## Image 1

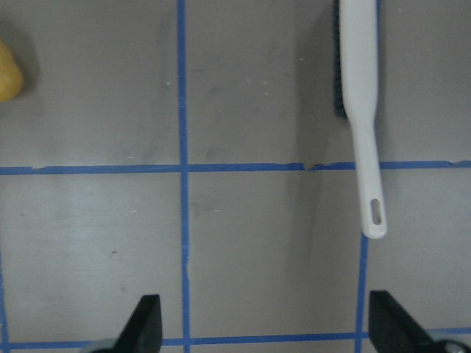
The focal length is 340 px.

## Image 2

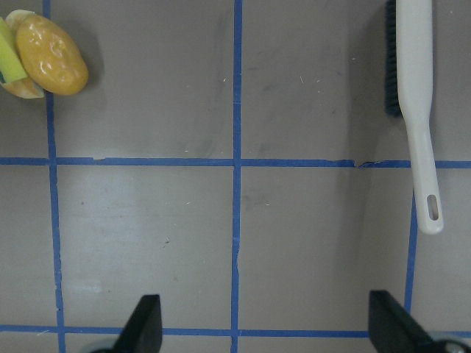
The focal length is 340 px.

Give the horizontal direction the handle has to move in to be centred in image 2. left
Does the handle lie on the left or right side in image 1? right
